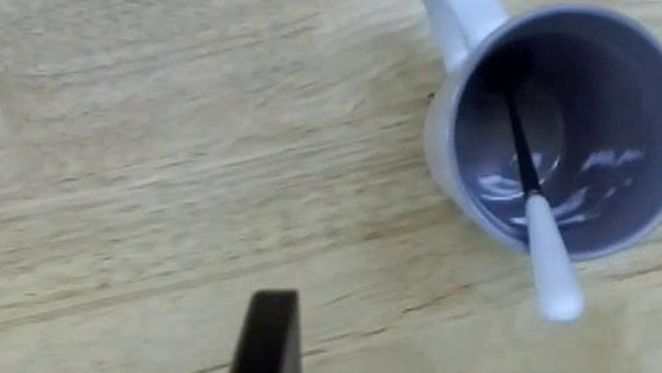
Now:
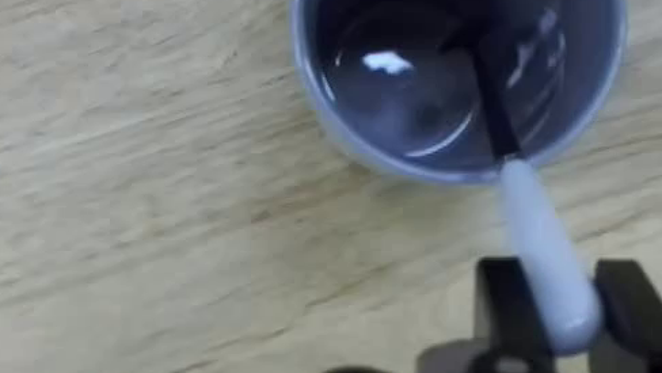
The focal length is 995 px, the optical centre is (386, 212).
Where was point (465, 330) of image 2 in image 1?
[528, 340]
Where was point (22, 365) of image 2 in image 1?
[172, 340]
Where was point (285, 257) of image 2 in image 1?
[389, 270]
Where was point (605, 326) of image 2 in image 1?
on the gripper
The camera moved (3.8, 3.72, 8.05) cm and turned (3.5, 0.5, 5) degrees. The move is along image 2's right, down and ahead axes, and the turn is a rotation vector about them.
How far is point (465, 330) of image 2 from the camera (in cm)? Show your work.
Same point in image 1: (528, 340)
Lens distortion: small
Corrected for the turn = (528, 340) rotated by (-3.5, -0.5, -5) degrees = (534, 389)
Disparity in x = 534 - 465 = 69 px
Pixels from centre = 534 - 386 = 148 px
Depth = (focal length * move right - pixels from centre * move ahead) / disparity = (995 * 3.8 - 148 * 8.05) / 69 = (3781 - 1191.4) / 69 = 2589.6 / 69 = 37.5 cm
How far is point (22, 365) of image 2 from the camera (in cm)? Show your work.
Same point in image 1: (172, 340)
Lens distortion: small
Corrected for the turn = (172, 340) rotated by (-3.5, -0.5, -5) degrees = (175, 421)
Disparity in x = 175 - 22 = 153 px
Pixels from centre = 175 - 386 = -211 px
Depth = (focal length * move right - pixels from centre * move ahead) / disparity = (995 * 3.8 - (-211) * 8.05) / 153 = (3781 - (-1698.55)) / 153 = 5479.55 / 153 = 35.8 cm
